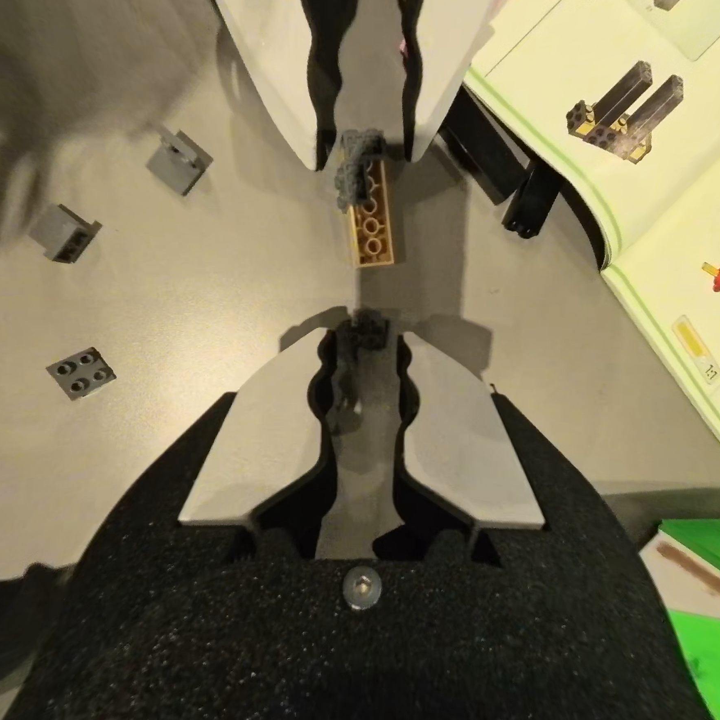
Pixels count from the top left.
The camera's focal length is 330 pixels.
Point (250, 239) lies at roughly 5.6 inches from the camera.
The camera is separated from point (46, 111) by 5.0 inches.
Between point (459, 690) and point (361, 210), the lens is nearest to point (459, 690).
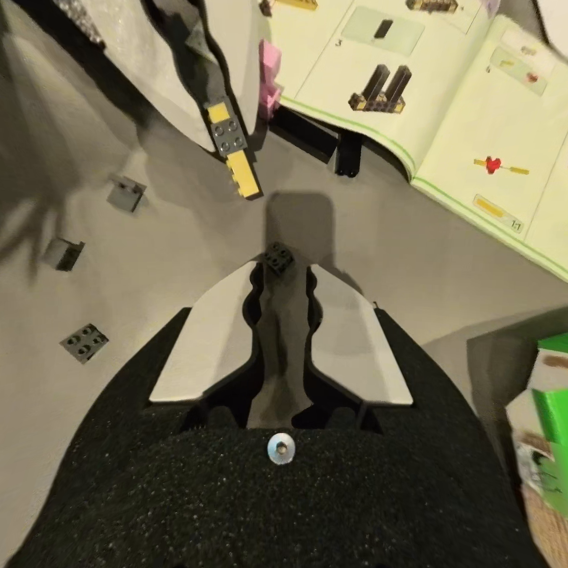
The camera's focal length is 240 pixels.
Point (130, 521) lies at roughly 1.6 inches from the camera.
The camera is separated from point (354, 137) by 6.8 inches.
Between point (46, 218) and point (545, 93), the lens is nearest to point (46, 218).
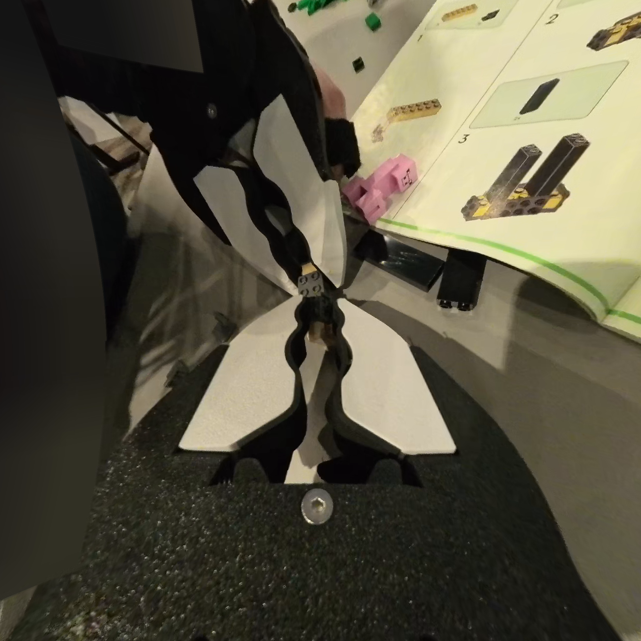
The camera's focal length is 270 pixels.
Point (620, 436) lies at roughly 3.8 inches from the camera.
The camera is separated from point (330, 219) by 5.3 inches.
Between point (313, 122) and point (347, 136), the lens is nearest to point (313, 122).
